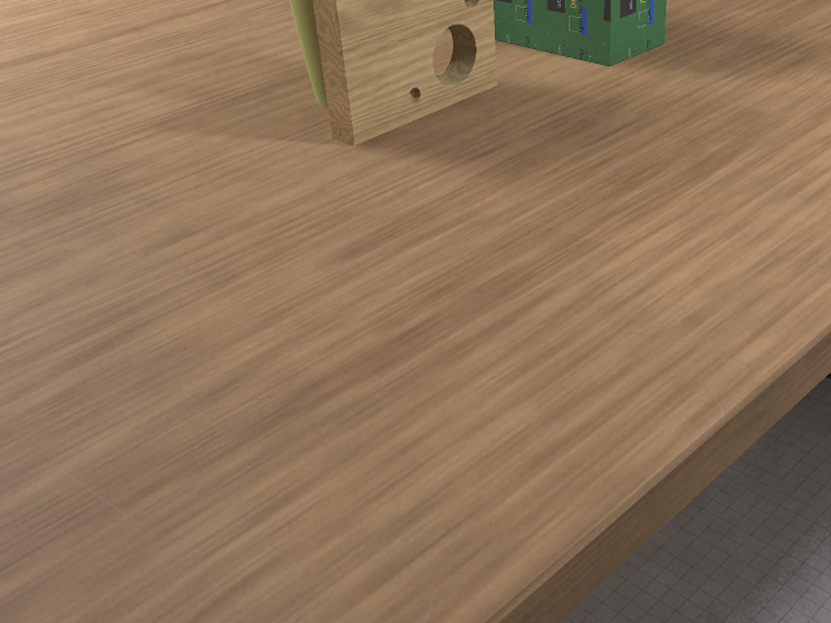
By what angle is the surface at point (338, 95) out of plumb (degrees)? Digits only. 0
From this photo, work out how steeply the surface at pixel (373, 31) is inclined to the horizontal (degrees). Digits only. 90
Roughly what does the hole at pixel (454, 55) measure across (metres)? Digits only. 0.04
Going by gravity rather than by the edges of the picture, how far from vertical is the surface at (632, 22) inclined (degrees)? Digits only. 0
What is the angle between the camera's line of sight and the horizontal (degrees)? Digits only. 32
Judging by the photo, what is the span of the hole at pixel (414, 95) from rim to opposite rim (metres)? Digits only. 0.01
